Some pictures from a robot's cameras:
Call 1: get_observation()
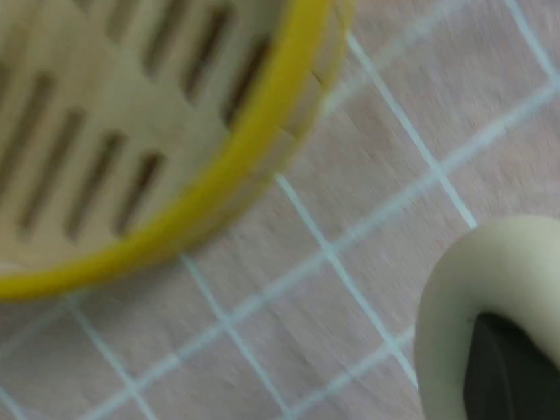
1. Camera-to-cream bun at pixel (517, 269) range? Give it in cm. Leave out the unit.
9.8
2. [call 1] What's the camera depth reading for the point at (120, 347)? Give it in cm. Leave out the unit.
22.2
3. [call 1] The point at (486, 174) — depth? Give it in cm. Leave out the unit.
20.1
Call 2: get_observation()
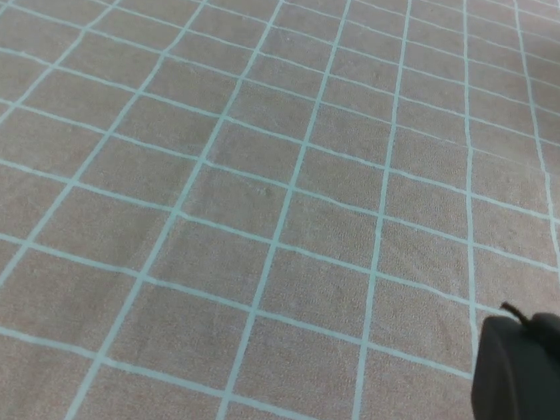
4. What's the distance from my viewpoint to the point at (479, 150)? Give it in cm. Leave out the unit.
37.3
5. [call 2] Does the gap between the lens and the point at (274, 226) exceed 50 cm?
Nope
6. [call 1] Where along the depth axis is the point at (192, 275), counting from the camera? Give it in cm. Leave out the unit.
21.6
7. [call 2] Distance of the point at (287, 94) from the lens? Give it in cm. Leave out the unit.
36.5
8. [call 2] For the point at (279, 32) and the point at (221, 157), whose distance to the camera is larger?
point at (279, 32)
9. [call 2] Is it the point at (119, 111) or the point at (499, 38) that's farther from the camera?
point at (499, 38)
